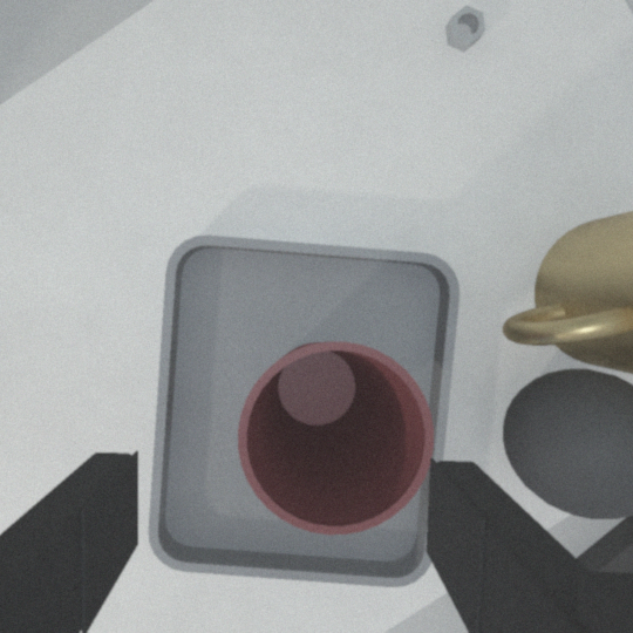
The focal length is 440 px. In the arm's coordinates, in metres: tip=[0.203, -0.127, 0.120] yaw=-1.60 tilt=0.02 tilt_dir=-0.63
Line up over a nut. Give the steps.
Nut: pixel (469, 20)
Going straight down, the gripper lands at: (282, 389)
Offset right in the picture ≈ 0.090 m
Offset up in the picture ≈ 0.191 m
Picture right, in the arm's axes = (cos(yaw), sin(yaw)) = (cos(-1.60), sin(-1.60)) = (-0.029, -1.000)
Picture up, in the arm's axes = (-sin(yaw), cos(yaw)) = (1.000, -0.029)
Move = offset right × picture right + offset up × picture up = 0.090 × (-0.029, -1.000) + 0.191 × (1.000, -0.029) = (0.188, -0.096) m
New position = tip + move = (0.203, -0.127) + (0.188, -0.096) = (0.391, -0.223) m
Length of the move = √(0.188² + (-0.096)²) = 0.211 m
Already lined up (within 0.02 m)? 0.211 ≥ 0.02, so no
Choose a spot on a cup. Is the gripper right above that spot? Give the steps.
Cup: pixel (335, 437)
Going straight down, the gripper lands at: (282, 389)
Offset right in the picture ≈ 0.026 m
Offset up in the picture ≈ -0.018 m
Picture right, in the arm's axes = (cos(yaw), sin(yaw)) = (cos(-1.60), sin(-1.60)) = (-0.029, -1.000)
Picture up, in the arm's axes = (-sin(yaw), cos(yaw)) = (1.000, -0.029)
Move = offset right × picture right + offset up × picture up = 0.026 × (-0.029, -1.000) + (-0.018) × (1.000, -0.029) = (-0.019, -0.025) m
New position = tip + move = (0.203, -0.127) + (-0.019, -0.025) = (0.184, -0.152) m
Length of the move = √((-0.019)² + (-0.025)²) = 0.031 m
Lined up (within 0.02 m)? 0.031 ≥ 0.02, so no
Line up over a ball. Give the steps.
Ball: pixel (590, 443)
Going straight down, the gripper lands at: (282, 389)
Offset right in the picture ≈ 0.123 m
Offset up in the picture ≈ -0.007 m
Picture right, in the arm's axes = (cos(yaw), sin(yaw)) = (cos(-1.60), sin(-1.60)) = (-0.029, -1.000)
Picture up, in the arm's axes = (-sin(yaw), cos(yaw)) = (1.000, -0.029)
Move = offset right × picture right + offset up × picture up = 0.123 × (-0.029, -1.000) + (-0.007) × (1.000, -0.029) = (-0.011, -0.123) m
New position = tip + move = (0.203, -0.127) + (-0.011, -0.123) = (0.192, -0.250) m
Length of the move = √((-0.011)² + (-0.123)²) = 0.123 m
Already lined up (within 0.02 m)? 0.123 ≥ 0.02, so no
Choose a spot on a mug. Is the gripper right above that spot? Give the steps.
Mug: pixel (630, 285)
Going straight down, the gripper lands at: (282, 389)
Offset right in the picture ≈ 0.132 m
Offset up in the picture ≈ 0.056 m
Picture right, in the arm's axes = (cos(yaw), sin(yaw)) = (cos(-1.60), sin(-1.60)) = (-0.029, -1.000)
Picture up, in the arm's axes = (-sin(yaw), cos(yaw)) = (1.000, -0.029)
Move = offset right × picture right + offset up × picture up = 0.132 × (-0.029, -1.000) + 0.056 × (1.000, -0.029) = (0.052, -0.134) m
New position = tip + move = (0.203, -0.127) + (0.052, -0.134) = (0.255, -0.261) m
Length of the move = √(0.052² + (-0.134)²) = 0.144 m
Lined up (within 0.02 m)? 0.144 ≥ 0.02, so no
